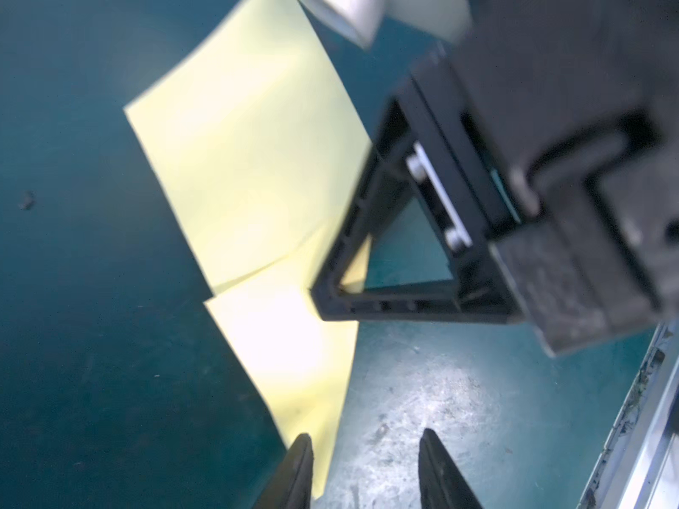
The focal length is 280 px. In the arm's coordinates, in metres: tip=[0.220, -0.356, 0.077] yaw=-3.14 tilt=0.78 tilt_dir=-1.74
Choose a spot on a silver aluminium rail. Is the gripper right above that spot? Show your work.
Silver aluminium rail: at (650, 409)
Where the gripper would land: (343, 399)
Offset right in the image ≈ 0.206 m
Offset up in the image ≈ -0.011 m
Image right, in the arm's axes = (cos(yaw), sin(yaw)) = (cos(-3.14), sin(-3.14)) = (-1.000, -0.002)
Image up, in the arm's axes = (-sin(yaw), cos(yaw)) = (0.002, -1.000)
Move = offset right × image right + offset up × image up = 0.206 × (-1.000, -0.002) + (-0.011) × (0.002, -1.000) = (-0.206, 0.011) m
Goal = tip + move = (0.220, -0.356) + (-0.206, 0.011) = (0.014, -0.345) m
Length of the move = √((-0.206)² + 0.011²) = 0.206 m
Lined up (within 0.02 m)? 0.206 ≥ 0.02, so no
